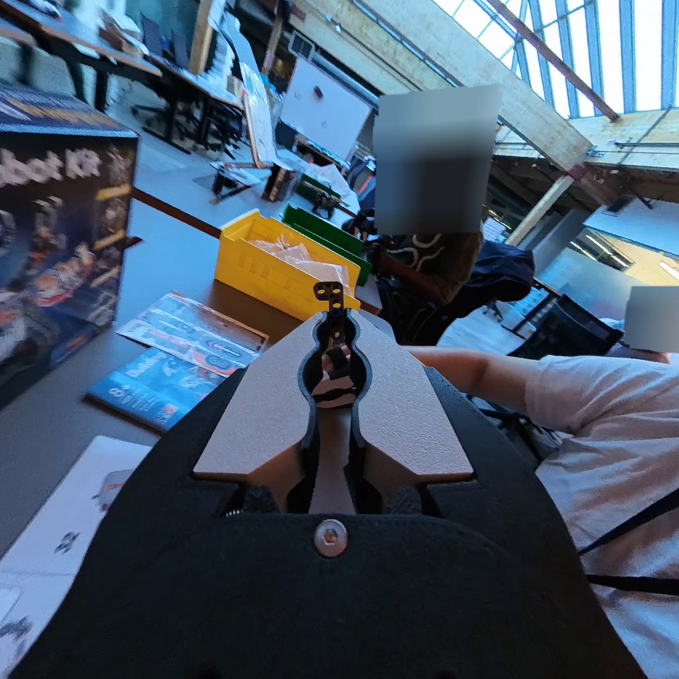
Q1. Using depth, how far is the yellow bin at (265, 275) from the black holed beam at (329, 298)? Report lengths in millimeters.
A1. About 423 mm

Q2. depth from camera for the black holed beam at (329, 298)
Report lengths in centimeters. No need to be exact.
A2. About 14 cm

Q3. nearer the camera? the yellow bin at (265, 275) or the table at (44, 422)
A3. The table

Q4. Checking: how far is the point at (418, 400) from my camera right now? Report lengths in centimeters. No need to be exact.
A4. About 8 cm

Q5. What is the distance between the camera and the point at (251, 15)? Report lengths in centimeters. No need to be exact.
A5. About 494 cm

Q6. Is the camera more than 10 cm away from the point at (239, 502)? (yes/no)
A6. No

